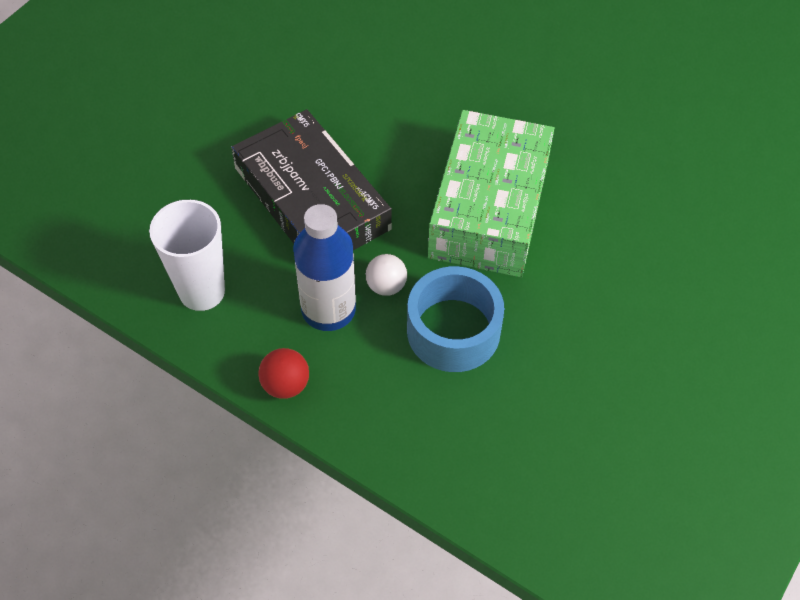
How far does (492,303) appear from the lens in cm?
109.9

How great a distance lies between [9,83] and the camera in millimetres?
1307

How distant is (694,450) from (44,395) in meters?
1.365

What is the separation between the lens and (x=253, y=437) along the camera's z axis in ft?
6.575

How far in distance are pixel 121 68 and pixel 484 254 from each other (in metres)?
0.512

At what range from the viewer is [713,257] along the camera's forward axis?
1.181 meters

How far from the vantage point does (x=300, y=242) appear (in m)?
1.036

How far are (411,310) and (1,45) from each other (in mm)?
643

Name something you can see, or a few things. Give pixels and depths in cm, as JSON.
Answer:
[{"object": "cup", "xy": [186, 237], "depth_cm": 111.3}, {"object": "ball", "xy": [386, 274], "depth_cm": 111.9}]

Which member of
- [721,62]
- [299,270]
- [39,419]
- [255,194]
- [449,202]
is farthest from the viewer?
[39,419]

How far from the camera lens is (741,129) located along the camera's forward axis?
50.33 inches

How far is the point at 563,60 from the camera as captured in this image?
133.5 cm

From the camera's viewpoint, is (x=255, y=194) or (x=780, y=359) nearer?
(x=780, y=359)

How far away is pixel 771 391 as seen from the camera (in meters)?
1.095

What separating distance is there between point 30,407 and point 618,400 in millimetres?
1307

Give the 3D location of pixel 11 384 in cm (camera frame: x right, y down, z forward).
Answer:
(-72.6, 15.8, 205.8)

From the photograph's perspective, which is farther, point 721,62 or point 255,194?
point 721,62

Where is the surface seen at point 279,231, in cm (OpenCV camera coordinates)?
(-13.1, -7.4, 119.5)
